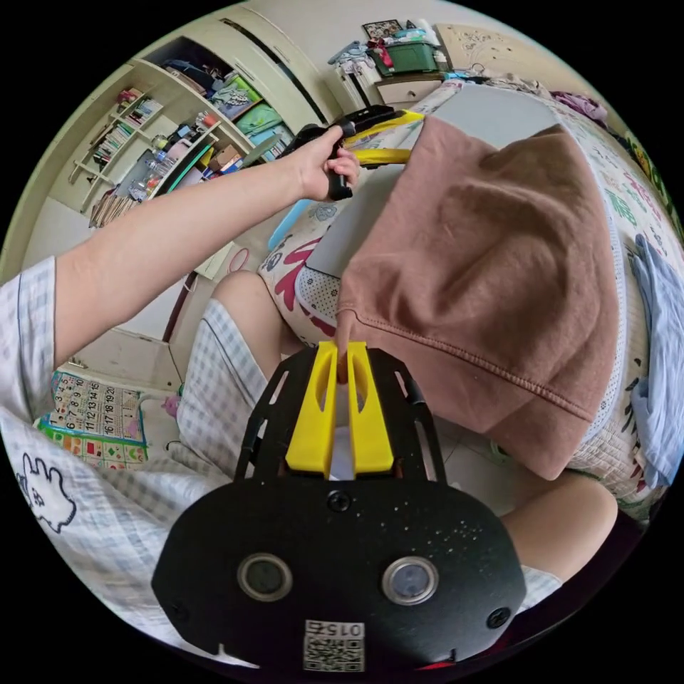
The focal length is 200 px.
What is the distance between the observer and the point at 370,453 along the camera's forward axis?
2.44 inches

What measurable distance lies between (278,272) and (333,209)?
15.7 centimetres

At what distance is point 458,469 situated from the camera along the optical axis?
0.525 meters

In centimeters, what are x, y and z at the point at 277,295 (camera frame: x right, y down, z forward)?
(-11.6, -9.1, 33.3)

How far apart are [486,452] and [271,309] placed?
0.737 meters

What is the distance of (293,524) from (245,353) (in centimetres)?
27.6

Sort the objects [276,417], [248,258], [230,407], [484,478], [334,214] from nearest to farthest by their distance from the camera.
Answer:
[276,417]
[230,407]
[334,214]
[484,478]
[248,258]

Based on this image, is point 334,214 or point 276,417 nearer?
point 276,417

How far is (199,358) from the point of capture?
0.848ft

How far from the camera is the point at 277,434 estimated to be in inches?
2.63

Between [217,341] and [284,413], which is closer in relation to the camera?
[284,413]

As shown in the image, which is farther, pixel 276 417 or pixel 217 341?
pixel 217 341

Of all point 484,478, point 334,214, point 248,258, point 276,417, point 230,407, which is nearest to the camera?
point 276,417

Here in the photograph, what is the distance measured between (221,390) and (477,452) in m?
0.716

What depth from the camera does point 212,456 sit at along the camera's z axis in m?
0.213

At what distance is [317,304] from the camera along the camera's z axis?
283 mm

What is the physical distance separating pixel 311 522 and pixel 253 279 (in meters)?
0.374

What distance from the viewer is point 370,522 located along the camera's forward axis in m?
0.039

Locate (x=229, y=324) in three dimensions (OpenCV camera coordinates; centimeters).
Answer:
(-17.8, -3.6, 28.3)

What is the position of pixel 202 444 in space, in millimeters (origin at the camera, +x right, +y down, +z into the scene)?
(-194, 133, 218)

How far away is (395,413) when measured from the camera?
2.93 inches

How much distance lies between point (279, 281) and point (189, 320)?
1.780m

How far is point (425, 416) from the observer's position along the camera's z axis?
73 mm
